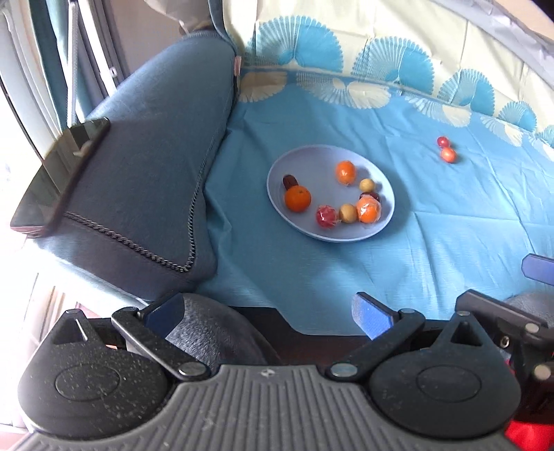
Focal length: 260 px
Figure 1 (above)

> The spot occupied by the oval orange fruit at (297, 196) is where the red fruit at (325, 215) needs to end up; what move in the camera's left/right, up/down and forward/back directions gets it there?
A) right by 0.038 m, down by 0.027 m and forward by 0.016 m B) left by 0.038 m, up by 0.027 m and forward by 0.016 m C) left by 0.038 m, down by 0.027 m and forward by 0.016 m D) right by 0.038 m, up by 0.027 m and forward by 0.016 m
B
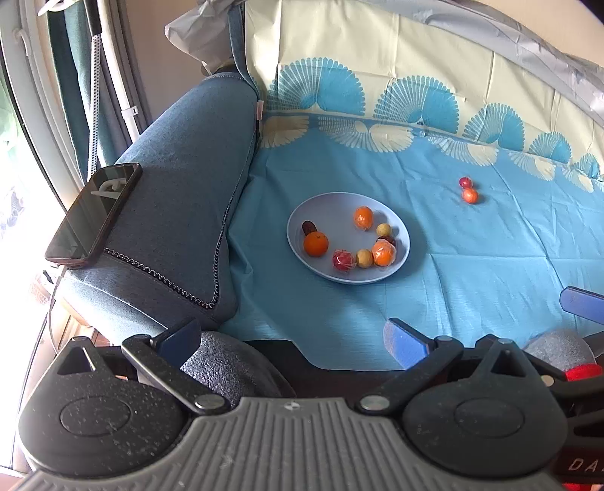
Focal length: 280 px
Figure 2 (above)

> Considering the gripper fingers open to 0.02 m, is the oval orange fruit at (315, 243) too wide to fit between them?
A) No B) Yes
B
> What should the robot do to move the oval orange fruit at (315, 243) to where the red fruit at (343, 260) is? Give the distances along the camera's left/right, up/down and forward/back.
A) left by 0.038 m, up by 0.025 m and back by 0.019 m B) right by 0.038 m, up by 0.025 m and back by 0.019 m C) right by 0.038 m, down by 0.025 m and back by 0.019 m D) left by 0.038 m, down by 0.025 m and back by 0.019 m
C
